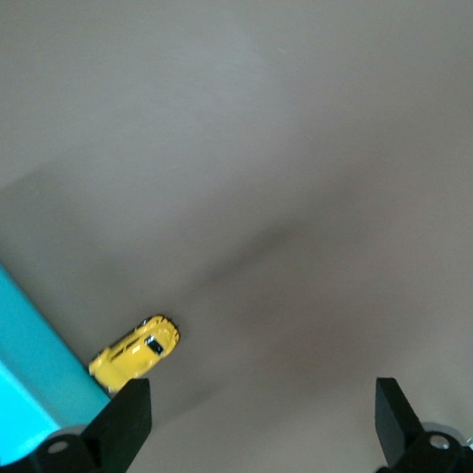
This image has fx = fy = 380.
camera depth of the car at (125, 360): 42.4 cm
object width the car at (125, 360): 4.8 cm
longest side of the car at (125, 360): 10.9 cm
